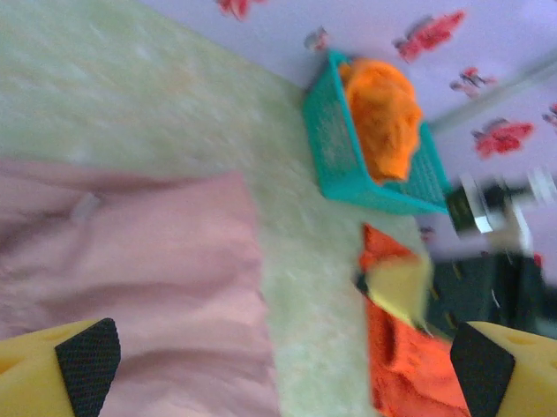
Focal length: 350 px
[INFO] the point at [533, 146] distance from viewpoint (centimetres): 72.0
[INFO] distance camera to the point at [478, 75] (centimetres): 72.3
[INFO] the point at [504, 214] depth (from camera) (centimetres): 24.7
